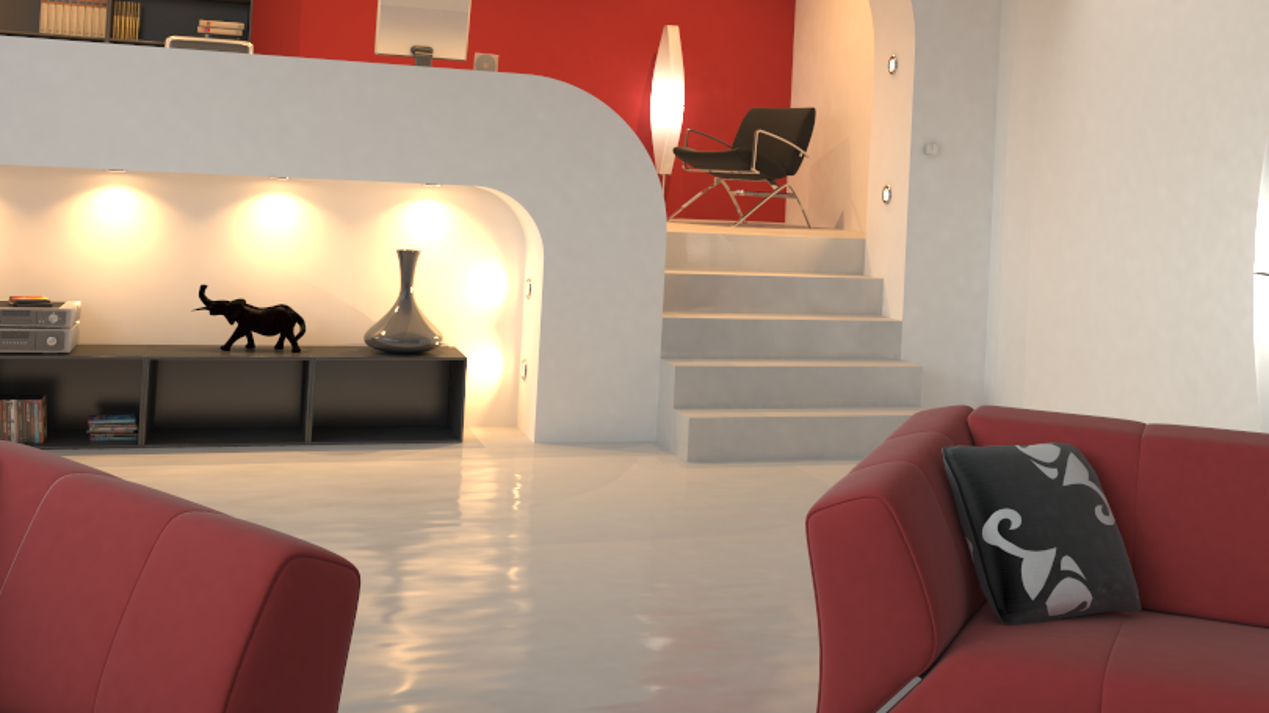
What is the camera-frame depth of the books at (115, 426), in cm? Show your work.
Edge pixels: (88, 426), (137, 424)
Physical span across the view ≈ 21.8 cm
Span in the image = √((137 - 88)² + (426 - 424)²) = 49 px
Focal length ≈ 1390 px
Depth = focal length × physical span / span in the image = 1390 × 21.8 / 49 = 618.4 cm
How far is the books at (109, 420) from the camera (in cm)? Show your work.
Edge pixels: (88, 421), (137, 420)
Physical span across the view ≈ 21.7 cm
Span in the image = √((137 - 88)² + (421 - 420)²) = 49 px
Depth = focal length × physical span / span in the image = 1390 × 21.7 / 49 = 615.6 cm
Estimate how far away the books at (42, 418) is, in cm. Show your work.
Edge pixels: (43, 396), (42, 445)
Physical span across the view ≈ 21.1 cm
Span in the image = √((43 - 42)² + (445 - 396)²) = 49 px
Depth = focal length × physical span / span in the image = 1390 × 21.1 / 49 = 598.6 cm
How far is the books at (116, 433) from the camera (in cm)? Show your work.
Edge pixels: (90, 433), (137, 432)
Physical span across the view ≈ 20.8 cm
Span in the image = √((137 - 90)² + (433 - 432)²) = 47 px
Depth = focal length × physical span / span in the image = 1390 × 20.8 / 47 = 615.1 cm
